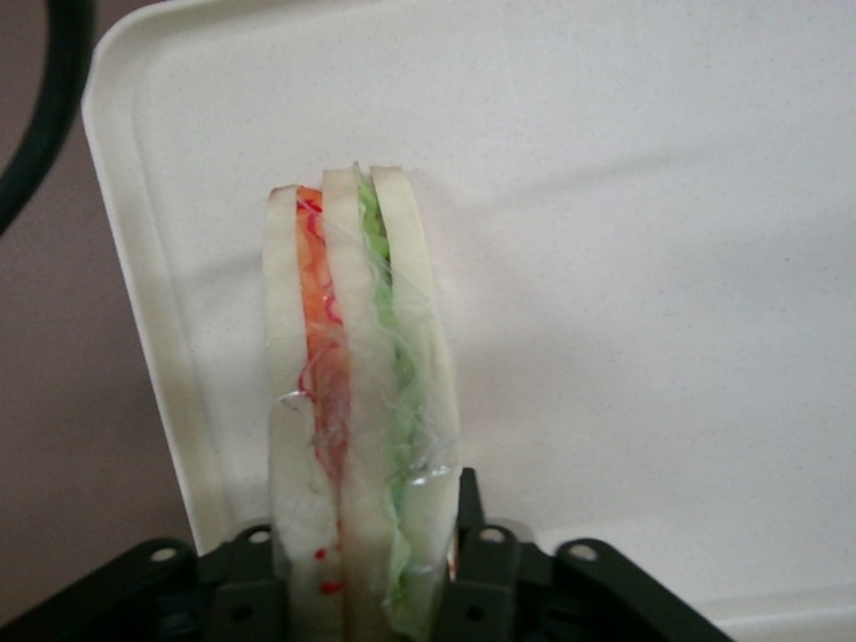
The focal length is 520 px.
forward gap from fingertips along the approach axis to the tray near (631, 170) ... 3.2 centimeters
required lateral move for the tray ... Right
